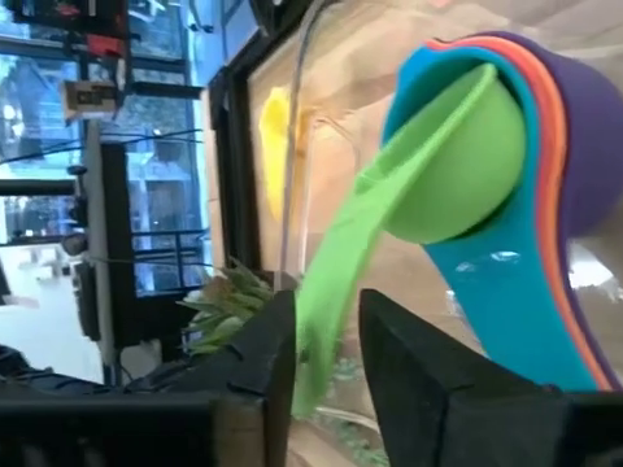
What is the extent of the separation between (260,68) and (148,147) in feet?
9.802

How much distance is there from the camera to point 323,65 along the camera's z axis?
1.138 feet

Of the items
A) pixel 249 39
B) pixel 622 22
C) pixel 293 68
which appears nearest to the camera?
pixel 622 22

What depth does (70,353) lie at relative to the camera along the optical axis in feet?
8.110

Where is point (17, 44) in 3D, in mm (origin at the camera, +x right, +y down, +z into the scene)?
(-2099, -1349, 2897)

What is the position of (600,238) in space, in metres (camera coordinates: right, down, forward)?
(0.120, 0.002, 0.179)

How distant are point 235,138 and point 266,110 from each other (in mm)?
102

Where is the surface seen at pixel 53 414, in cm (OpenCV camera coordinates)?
(-2.1, 1.5, 3.4)

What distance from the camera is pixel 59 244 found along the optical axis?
248.6 cm

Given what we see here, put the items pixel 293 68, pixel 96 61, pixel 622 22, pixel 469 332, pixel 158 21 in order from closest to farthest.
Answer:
pixel 622 22
pixel 469 332
pixel 293 68
pixel 96 61
pixel 158 21

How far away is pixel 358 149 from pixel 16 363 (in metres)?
0.498

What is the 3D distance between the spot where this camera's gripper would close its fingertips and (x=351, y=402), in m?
0.260

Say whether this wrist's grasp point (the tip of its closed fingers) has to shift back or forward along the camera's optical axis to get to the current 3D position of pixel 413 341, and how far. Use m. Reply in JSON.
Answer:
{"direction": "back", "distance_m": 0.034}

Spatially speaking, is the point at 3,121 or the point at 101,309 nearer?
the point at 101,309

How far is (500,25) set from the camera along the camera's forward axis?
0.211 meters

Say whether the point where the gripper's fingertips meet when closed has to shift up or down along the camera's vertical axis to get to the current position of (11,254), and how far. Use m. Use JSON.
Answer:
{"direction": "down", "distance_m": 0.107}

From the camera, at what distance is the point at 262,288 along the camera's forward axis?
0.309 m

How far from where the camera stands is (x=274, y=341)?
0.244 feet

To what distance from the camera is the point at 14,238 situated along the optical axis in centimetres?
240.6

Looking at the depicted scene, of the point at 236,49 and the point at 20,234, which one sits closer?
the point at 236,49

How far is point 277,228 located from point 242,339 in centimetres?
36.6

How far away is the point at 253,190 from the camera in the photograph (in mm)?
482

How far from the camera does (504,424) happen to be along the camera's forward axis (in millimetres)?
48

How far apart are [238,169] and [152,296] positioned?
0.425 meters

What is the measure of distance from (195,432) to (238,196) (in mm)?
474

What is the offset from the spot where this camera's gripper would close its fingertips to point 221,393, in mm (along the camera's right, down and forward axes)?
(-18, 3, -52)

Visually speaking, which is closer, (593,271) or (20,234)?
(593,271)
